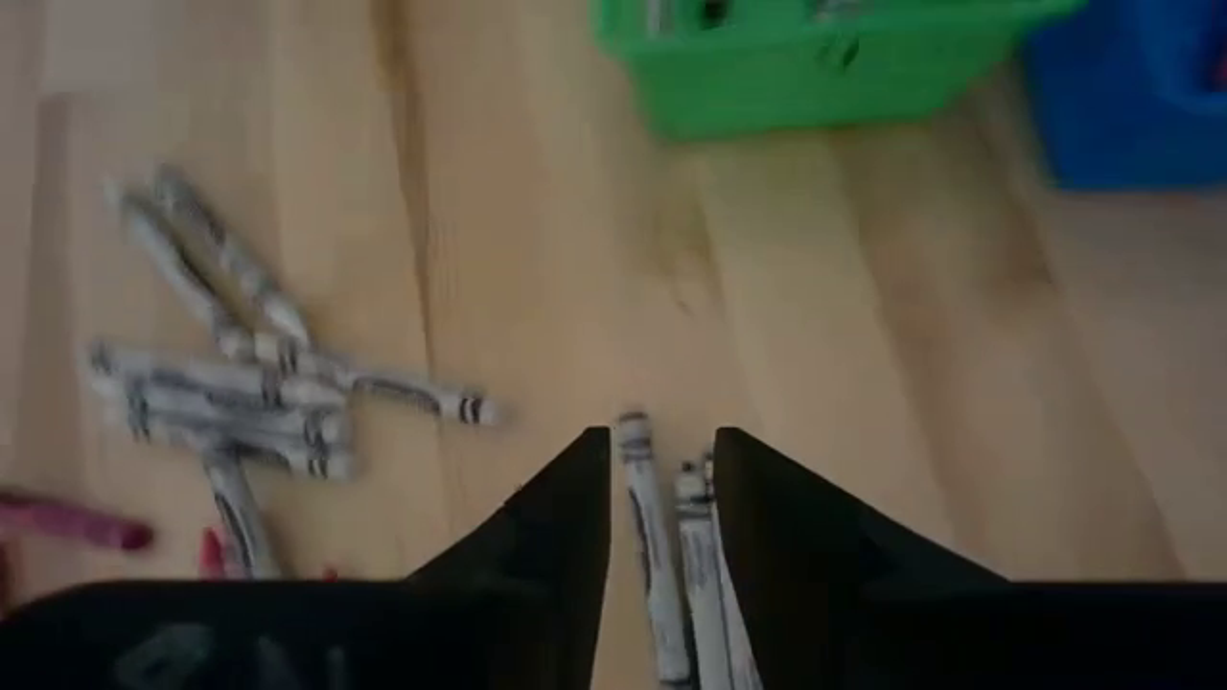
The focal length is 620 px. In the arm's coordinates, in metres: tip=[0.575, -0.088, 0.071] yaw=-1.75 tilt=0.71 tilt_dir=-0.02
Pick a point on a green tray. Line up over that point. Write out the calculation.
Green tray: pixel (787, 68)
Going straight down, the gripper lands at: (686, 498)
Error right in the image ≈ 0.030 m
Error up in the image ≈ 0.102 m
Image right, in the arm's axes = (cos(yaw), sin(yaw)) = (cos(-1.75), sin(-1.75)) = (-0.178, -0.984)
Image up, in the arm's axes = (-sin(yaw), cos(yaw)) = (0.984, -0.178)
Move = error right × image right + error up × image up = 0.030 × (-0.178, -0.984) + 0.102 × (0.984, -0.178) = (0.095, -0.048) m
Goal = tip + move = (0.575, -0.088) + (0.095, -0.048) = (0.670, -0.136) m
Distance to move = √(0.095² + (-0.048)²) = 0.106 m
Already lined up (within 0.02 m)? 0.106 ≥ 0.02, so no
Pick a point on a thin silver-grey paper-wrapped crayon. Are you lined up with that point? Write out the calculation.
Thin silver-grey paper-wrapped crayon: pixel (177, 198)
Going straight down, the gripper lands at: (686, 498)
Error right in the image ≈ -0.167 m
Error up in the image ≈ 0.100 m
Image right, in the arm's axes = (cos(yaw), sin(yaw)) = (cos(-1.75), sin(-1.75)) = (-0.178, -0.984)
Image up, in the arm's axes = (-sin(yaw), cos(yaw)) = (0.984, -0.178)
Move = error right × image right + error up × image up = -0.167 × (-0.178, -0.984) + 0.100 × (0.984, -0.178) = (0.128, 0.147) m
Goal = tip + move = (0.575, -0.088) + (0.128, 0.147) = (0.703, 0.059) m
Distance to move = √(0.128² + 0.147²) = 0.195 m
Lined up (within 0.02 m)? 0.195 ≥ 0.02, so no
